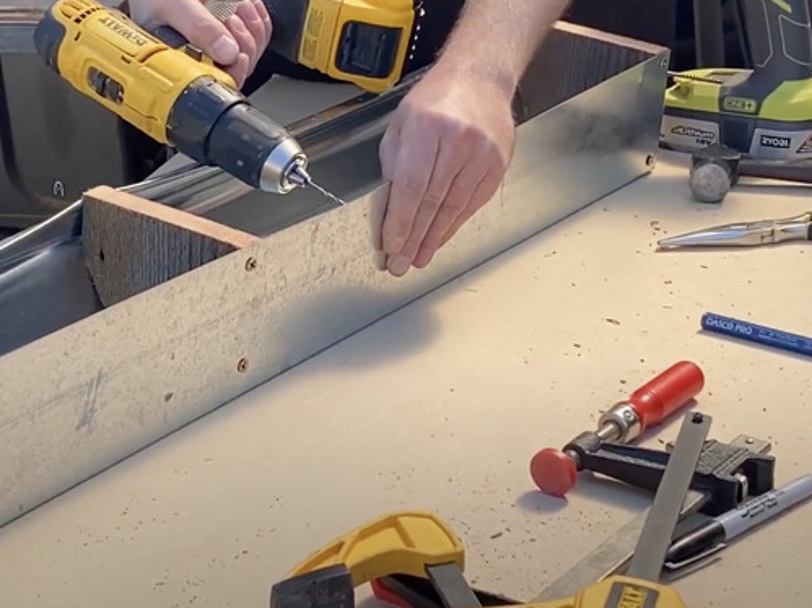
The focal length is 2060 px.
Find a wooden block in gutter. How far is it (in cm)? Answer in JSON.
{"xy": [147, 243], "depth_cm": 110.6}
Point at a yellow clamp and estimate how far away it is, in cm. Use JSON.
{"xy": [389, 548], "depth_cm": 93.4}
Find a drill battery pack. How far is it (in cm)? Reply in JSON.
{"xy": [331, 5], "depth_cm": 131.6}
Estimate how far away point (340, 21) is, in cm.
131.8
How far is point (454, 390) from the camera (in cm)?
111.3
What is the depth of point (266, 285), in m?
1.098
